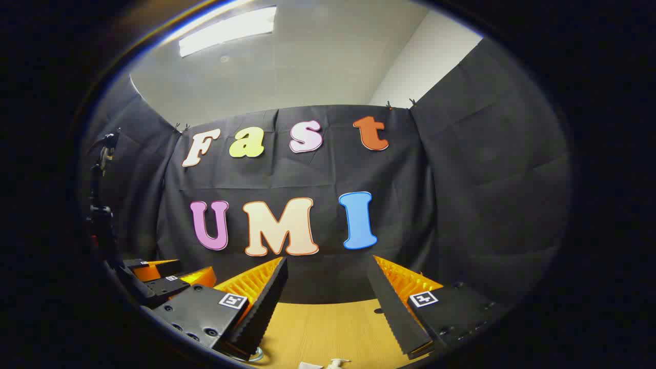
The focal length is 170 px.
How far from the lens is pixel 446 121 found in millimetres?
706

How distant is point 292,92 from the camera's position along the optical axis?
2186 millimetres

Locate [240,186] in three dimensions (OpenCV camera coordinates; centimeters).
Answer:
(-48.5, -1.7, 81.1)

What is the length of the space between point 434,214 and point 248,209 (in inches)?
40.50

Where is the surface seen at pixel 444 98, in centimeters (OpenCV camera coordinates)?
(73.0, -64.3, 67.6)

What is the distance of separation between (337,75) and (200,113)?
2596mm

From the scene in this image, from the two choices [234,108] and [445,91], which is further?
[234,108]

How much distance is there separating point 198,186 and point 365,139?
1.104 metres

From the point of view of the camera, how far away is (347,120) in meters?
1.015

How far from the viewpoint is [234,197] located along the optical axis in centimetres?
78.8

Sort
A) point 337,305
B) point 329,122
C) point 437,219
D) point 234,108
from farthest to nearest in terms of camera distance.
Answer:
1. point 234,108
2. point 329,122
3. point 437,219
4. point 337,305

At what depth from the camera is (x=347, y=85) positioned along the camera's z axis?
2113 millimetres

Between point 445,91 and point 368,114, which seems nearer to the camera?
point 445,91

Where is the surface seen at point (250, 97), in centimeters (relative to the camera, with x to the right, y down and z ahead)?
(-129.1, -173.2, 211.4)

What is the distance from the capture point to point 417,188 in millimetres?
833

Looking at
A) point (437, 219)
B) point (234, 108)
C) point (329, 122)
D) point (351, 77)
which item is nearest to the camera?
point (437, 219)

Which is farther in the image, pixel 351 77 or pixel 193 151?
pixel 351 77

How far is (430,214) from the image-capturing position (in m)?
0.792

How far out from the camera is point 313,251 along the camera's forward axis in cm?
75.4

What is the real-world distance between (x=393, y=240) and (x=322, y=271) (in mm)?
409

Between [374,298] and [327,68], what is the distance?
2838 millimetres

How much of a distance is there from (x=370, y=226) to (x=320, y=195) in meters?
0.317

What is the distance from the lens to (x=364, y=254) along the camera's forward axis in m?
0.754
